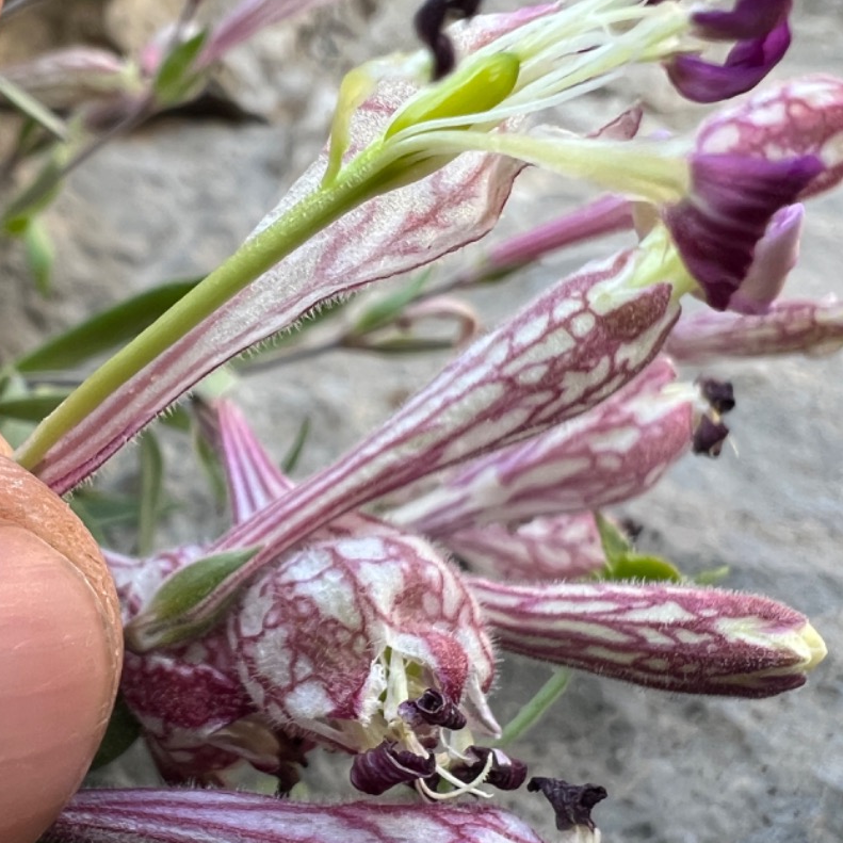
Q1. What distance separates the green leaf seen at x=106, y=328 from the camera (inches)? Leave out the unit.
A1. 3.8

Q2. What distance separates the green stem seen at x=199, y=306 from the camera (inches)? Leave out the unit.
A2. 2.4

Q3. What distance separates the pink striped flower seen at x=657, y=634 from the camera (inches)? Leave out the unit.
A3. 2.6

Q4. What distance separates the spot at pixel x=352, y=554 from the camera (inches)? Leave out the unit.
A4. 2.5

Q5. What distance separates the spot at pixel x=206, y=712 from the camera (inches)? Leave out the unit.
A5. 2.5

